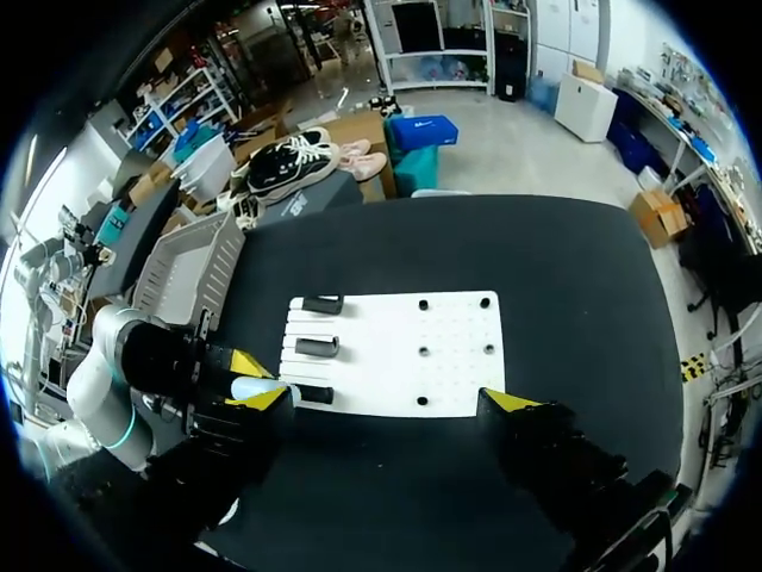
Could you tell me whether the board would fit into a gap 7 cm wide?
no
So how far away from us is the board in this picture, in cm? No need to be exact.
30
